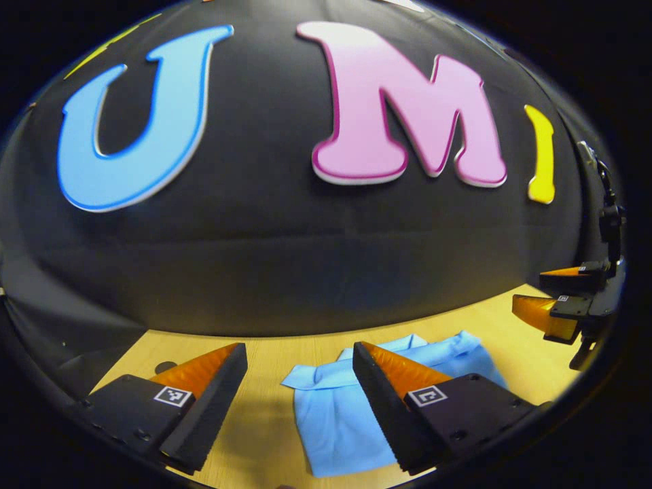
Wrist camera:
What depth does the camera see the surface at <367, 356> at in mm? 114
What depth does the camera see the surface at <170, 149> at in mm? 177
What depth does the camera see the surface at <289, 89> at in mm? 182
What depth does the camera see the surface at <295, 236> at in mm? 260
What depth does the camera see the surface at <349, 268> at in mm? 297
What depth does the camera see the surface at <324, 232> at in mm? 263
